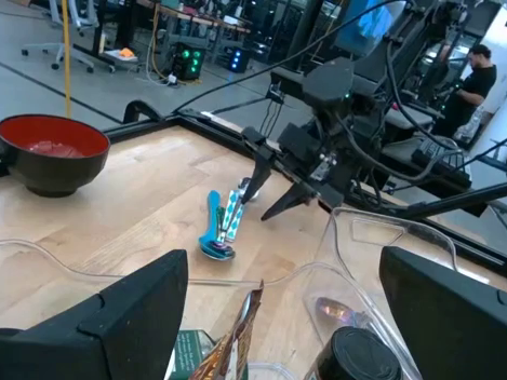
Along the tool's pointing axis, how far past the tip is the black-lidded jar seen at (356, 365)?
5.4 centimetres from the fingertips.
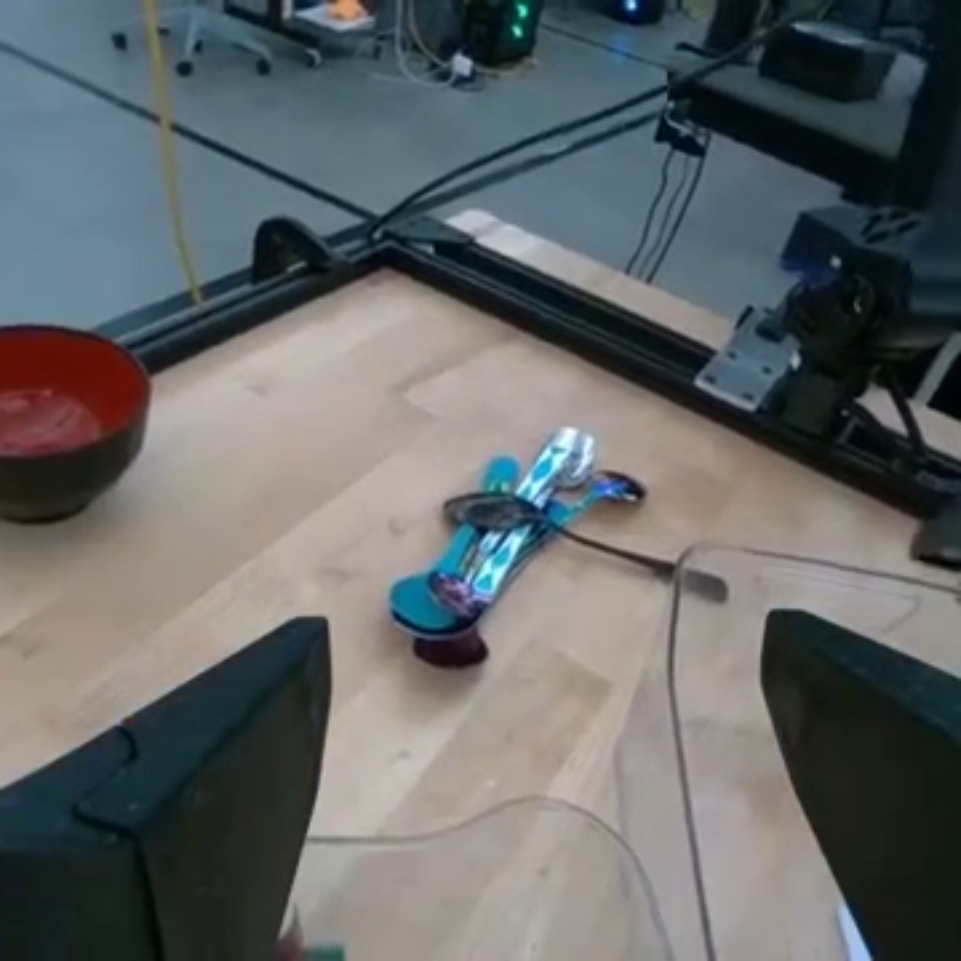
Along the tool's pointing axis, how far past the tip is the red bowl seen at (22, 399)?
34.2 centimetres from the fingertips.
